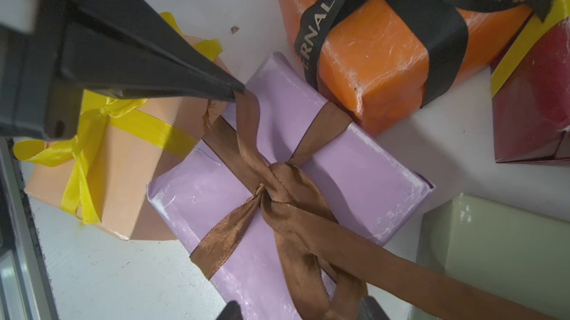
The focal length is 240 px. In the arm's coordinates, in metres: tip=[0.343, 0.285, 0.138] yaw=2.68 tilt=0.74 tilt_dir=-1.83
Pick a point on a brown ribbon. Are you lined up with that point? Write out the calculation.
Brown ribbon: pixel (318, 246)
Where the gripper would land if lowered straight down: (293, 290)
Error right in the image ≈ 0.015 m
Error up in the image ≈ 0.022 m
Image right, in the arm's axes = (cos(yaw), sin(yaw)) = (cos(2.68), sin(2.68)) = (-0.895, 0.445)
Image up, in the arm's axes = (-sin(yaw), cos(yaw)) = (-0.445, -0.895)
Move = error right * image right + error up * image up = 0.015 * (-0.895, 0.445) + 0.022 * (-0.445, -0.895) = (-0.023, -0.013) m
New position = tip + move = (0.343, 0.285) + (-0.023, -0.013) = (0.320, 0.272) m
Length of the move = sqrt((-0.023)^2 + (-0.013)^2) = 0.026 m
Lined up (within 0.02 m)? 0.026 >= 0.02, so no
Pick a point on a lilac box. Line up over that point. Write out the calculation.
Lilac box: pixel (374, 192)
Where the gripper would land if lowered straight down: (293, 290)
Error right in the image ≈ 0.049 m
Error up in the image ≈ 0.052 m
Image right, in the arm's axes = (cos(yaw), sin(yaw)) = (cos(2.68), sin(2.68)) = (-0.895, 0.445)
Image up, in the arm's axes = (-sin(yaw), cos(yaw)) = (-0.445, -0.895)
Move = error right * image right + error up * image up = 0.049 * (-0.895, 0.445) + 0.052 * (-0.445, -0.895) = (-0.067, -0.025) m
New position = tip + move = (0.343, 0.285) + (-0.067, -0.025) = (0.276, 0.260) m
Length of the move = sqrt((-0.067)^2 + (-0.025)^2) = 0.072 m
Lined up to begin with (within 0.02 m)? 0.072 >= 0.02, so no
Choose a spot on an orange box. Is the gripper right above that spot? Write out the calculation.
Orange box: pixel (374, 57)
Where the gripper would land if lowered straight down: (293, 290)
Error right in the image ≈ 0.055 m
Error up in the image ≈ 0.134 m
Image right, in the arm's axes = (cos(yaw), sin(yaw)) = (cos(2.68), sin(2.68)) = (-0.895, 0.445)
Image up, in the arm's axes = (-sin(yaw), cos(yaw)) = (-0.445, -0.895)
Move = error right * image right + error up * image up = 0.055 * (-0.895, 0.445) + 0.134 * (-0.445, -0.895) = (-0.109, -0.095) m
New position = tip + move = (0.343, 0.285) + (-0.109, -0.095) = (0.234, 0.190) m
Length of the move = sqrt((-0.109)^2 + (-0.095)^2) = 0.145 m
Lined up (within 0.02 m)? 0.145 >= 0.02, so no
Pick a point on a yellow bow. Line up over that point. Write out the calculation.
Yellow bow: pixel (105, 111)
Where the gripper would land if lowered straight down: (293, 290)
Error right in the image ≈ -0.164 m
Error up in the image ≈ 0.126 m
Image right, in the arm's axes = (cos(yaw), sin(yaw)) = (cos(2.68), sin(2.68)) = (-0.895, 0.445)
Image up, in the arm's axes = (-sin(yaw), cos(yaw)) = (-0.445, -0.895)
Move = error right * image right + error up * image up = -0.164 * (-0.895, 0.445) + 0.126 * (-0.445, -0.895) = (0.091, -0.186) m
New position = tip + move = (0.343, 0.285) + (0.091, -0.186) = (0.434, 0.099) m
Length of the move = sqrt(0.091^2 + (-0.186)^2) = 0.207 m
Lined up to begin with (within 0.02 m)? 0.207 >= 0.02, so no
